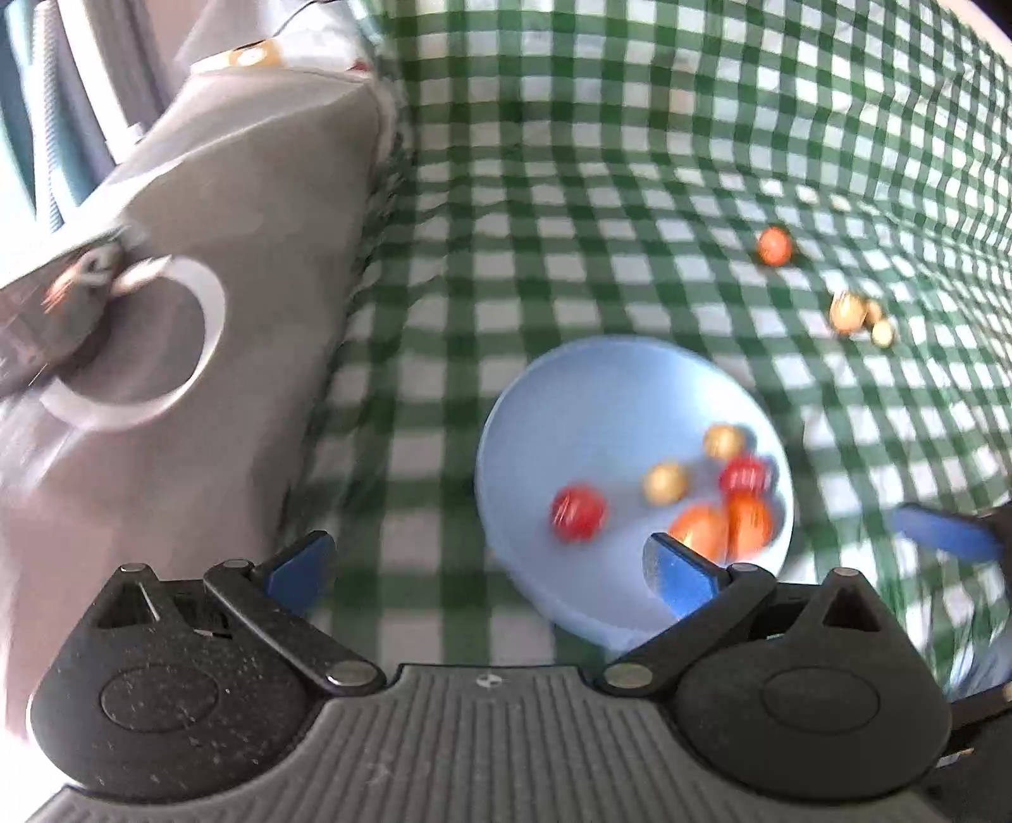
Question: Judging by the photo, is the small orange fruit at x=775, y=247 more to the left or more to the right than the green-and-white checked cloth at x=609, y=156?
Answer: right

Question: For the round red fruit at x=577, y=507 to end up at the small orange fruit at x=775, y=247, does it shift right or left?
Answer: right

Question: Relative to the small orange fruit at x=775, y=247, which way is the light blue plate at x=599, y=409 in the photo: right or left?
Answer: left

Question: In camera depth, does carrying the green-and-white checked cloth at x=609, y=156 to the round red fruit at x=577, y=507 take it farther from the lens or closer to the lens?
Answer: closer

Question: Looking at the gripper camera image, is the round red fruit at x=577, y=507 wider than 4 centimetres?
Answer: no

